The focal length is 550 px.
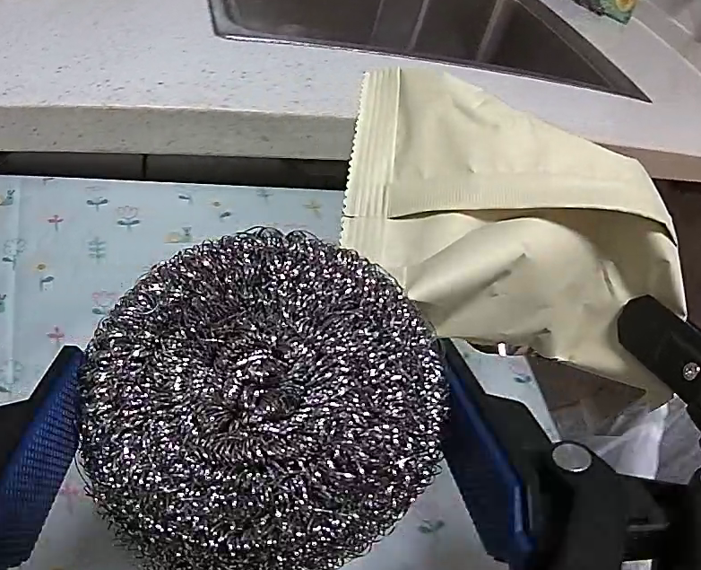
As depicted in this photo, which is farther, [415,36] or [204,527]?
[415,36]

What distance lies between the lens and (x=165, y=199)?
1.254ft

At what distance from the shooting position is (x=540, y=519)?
72 millimetres

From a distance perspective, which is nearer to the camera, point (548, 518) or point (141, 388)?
point (548, 518)

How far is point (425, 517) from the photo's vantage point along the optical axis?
28.4 centimetres

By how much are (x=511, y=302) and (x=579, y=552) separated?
11.0 centimetres

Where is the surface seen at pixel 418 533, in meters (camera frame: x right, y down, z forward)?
(0.041, 0.134, 0.277)

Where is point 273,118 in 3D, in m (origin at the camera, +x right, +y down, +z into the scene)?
(-0.053, -0.118, 0.378)

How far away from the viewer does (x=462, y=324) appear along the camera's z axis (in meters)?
0.167

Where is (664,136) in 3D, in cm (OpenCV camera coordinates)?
(38.9, -15.9, 57.7)

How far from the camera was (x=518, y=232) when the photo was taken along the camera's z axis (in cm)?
16.0

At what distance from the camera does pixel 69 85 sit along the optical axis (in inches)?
13.03

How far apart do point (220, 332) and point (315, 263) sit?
0.024 metres

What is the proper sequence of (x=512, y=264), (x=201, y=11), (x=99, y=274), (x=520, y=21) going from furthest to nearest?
(x=520, y=21)
(x=201, y=11)
(x=99, y=274)
(x=512, y=264)

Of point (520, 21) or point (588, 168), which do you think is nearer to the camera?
point (588, 168)

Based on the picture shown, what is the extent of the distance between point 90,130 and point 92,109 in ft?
0.057

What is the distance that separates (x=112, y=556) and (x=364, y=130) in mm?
221

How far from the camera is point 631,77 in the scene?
687 mm

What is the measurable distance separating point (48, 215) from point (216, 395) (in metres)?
0.315

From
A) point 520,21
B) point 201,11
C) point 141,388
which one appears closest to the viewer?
point 141,388

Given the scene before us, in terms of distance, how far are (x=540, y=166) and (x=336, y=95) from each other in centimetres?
27.9

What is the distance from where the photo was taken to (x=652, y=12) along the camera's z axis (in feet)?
3.169

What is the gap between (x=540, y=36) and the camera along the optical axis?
78.5 cm
